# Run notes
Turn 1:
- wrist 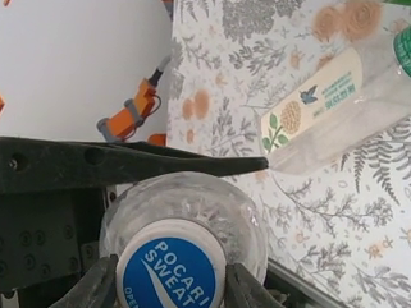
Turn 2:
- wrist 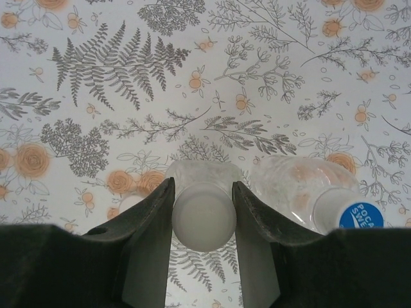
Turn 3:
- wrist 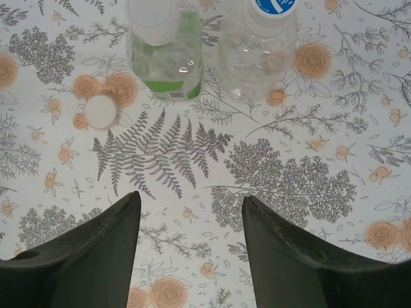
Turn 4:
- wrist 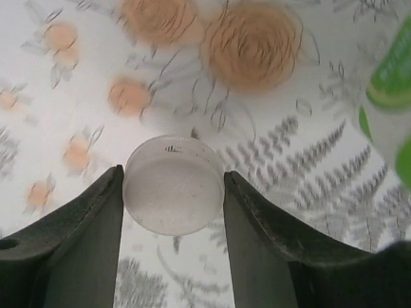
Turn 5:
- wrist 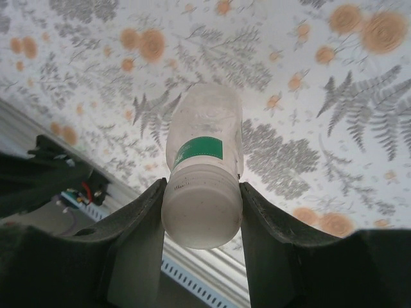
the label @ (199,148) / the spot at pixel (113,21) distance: 34.9 cm
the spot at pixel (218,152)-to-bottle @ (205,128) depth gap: 2.6 cm
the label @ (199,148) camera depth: 14.3 cm
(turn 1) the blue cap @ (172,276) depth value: 12.9 cm
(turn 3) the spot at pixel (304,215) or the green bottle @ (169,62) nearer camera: the green bottle @ (169,62)
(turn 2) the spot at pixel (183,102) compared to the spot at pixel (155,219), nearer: the spot at pixel (155,219)
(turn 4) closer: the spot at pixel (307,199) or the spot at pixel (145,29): the spot at pixel (145,29)
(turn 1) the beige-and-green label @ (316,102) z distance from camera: 40.2 cm
